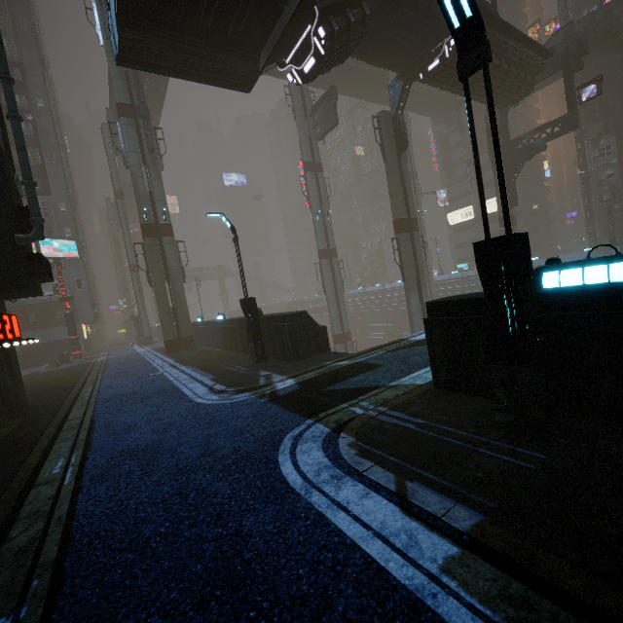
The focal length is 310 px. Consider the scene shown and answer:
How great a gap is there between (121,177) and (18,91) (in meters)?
15.7

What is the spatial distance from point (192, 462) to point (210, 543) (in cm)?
228

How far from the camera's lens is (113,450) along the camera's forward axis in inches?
271

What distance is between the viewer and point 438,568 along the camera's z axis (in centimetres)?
279

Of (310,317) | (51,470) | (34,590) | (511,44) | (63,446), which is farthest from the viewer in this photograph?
(511,44)

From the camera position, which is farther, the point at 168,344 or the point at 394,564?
the point at 168,344

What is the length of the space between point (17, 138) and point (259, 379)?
9.08m

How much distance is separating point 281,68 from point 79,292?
114ft

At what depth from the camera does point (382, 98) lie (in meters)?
45.7

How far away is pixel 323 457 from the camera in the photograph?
5055 mm

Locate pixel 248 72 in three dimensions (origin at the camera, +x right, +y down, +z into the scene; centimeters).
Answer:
(-297, -1132, 1475)

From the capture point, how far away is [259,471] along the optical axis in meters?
4.95

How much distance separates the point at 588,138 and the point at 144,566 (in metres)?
62.1

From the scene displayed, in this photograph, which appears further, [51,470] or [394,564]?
[51,470]

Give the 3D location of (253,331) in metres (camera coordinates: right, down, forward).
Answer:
(-2.59, 0.89, 13.95)

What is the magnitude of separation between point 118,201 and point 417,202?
37.3 meters

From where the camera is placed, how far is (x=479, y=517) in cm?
329

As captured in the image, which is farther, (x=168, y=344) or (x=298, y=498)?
(x=168, y=344)

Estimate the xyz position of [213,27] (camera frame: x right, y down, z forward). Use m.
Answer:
(-4.01, -11.64, 12.77)

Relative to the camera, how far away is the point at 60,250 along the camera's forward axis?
29.4 m

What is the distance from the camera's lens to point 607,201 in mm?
42438

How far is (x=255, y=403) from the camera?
8.39m

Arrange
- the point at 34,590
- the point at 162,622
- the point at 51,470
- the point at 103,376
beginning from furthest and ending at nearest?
the point at 103,376, the point at 51,470, the point at 34,590, the point at 162,622
